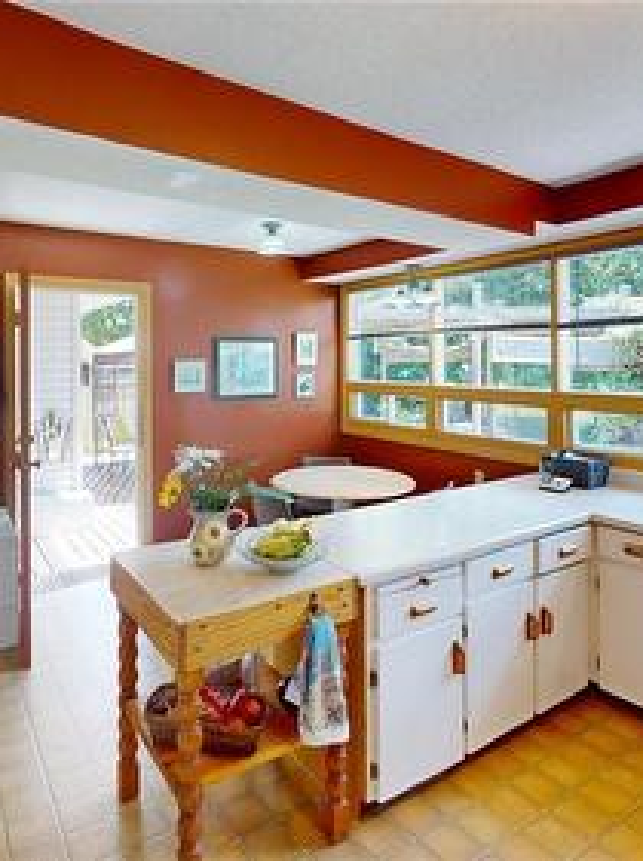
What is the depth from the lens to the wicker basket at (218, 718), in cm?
188.4
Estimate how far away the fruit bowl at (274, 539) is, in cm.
202.7
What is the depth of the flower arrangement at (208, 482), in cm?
213.5
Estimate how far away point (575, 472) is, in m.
3.242
